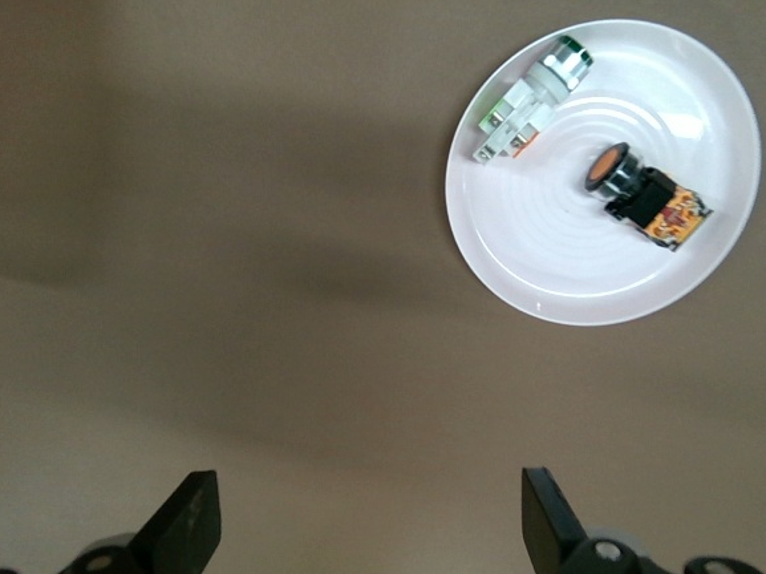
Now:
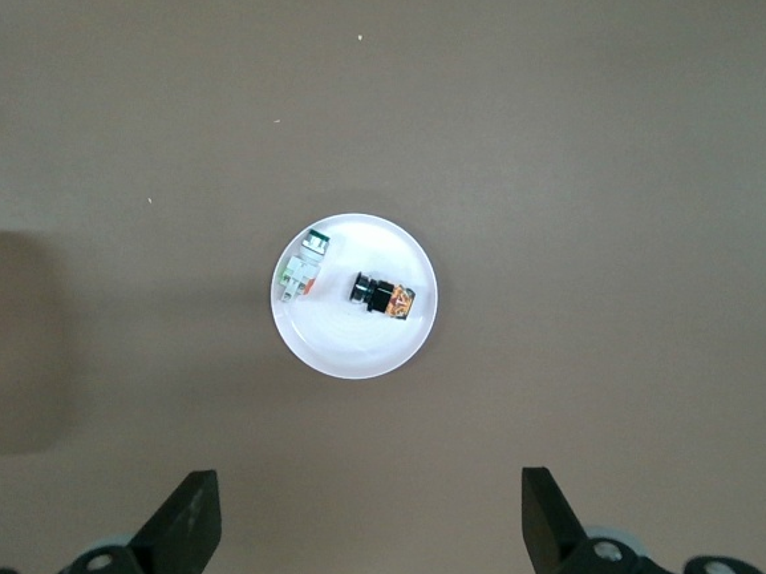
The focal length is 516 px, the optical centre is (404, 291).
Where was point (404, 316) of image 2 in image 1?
[673, 245]
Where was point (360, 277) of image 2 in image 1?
[625, 154]
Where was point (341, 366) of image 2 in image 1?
[526, 291]
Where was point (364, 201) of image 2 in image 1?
[674, 6]
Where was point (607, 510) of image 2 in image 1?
out of view
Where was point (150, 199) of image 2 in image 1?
out of view
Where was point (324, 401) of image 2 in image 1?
[478, 336]
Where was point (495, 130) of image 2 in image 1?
out of view
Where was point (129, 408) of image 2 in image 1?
[183, 261]
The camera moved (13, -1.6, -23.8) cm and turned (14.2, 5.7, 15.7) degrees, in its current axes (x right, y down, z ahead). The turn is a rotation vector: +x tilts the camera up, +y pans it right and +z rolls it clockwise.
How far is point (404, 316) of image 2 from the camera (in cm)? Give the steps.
Same point in image 1: (673, 245)
Lens distortion: small
With the camera's turn undone = (673, 245) rotated by (-14.2, -5.7, -15.7) degrees = (605, 310)
Parallax in x = 605 - 404 = 201 px
Pixels from centre = 605 - 404 = 201 px
Depth = (focal length · move right - pixels from centre · move ahead) / parallax = (516 · 13 - 201 · (-23.8)) / 201 = (6708 - (-4783.8)) / 201 = 11491.8 / 201 = 57.2 cm
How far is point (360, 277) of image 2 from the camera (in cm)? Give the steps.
Same point in image 1: (625, 154)
Lens distortion: small
With the camera's turn undone = (625, 154) rotated by (-14.2, -5.7, -15.7) degrees = (534, 243)
Parallax in x = 534 - 360 = 174 px
Pixels from centre = 534 - 404 = 130 px
Depth = (focal length · move right - pixels from centre · move ahead) / parallax = (516 · 13 - 130 · (-23.8)) / 174 = (6708 - (-3094)) / 174 = 9802 / 174 = 56.3 cm
